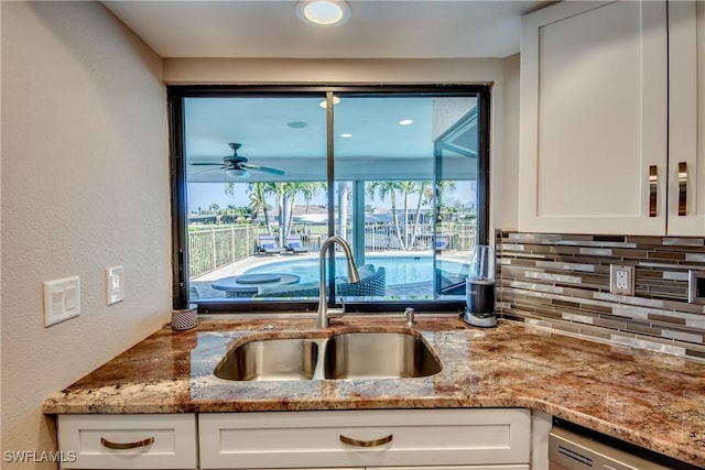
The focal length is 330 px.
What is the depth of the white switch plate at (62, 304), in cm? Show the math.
Endpoints: (60, 278), (60, 323)
True size ≈ 12.7 cm
Size in the image = 323 − 278 = 45 px
Depth = focal length × true size ÷ size in the image = 330 × 12.7 ÷ 45 = 93.1 cm
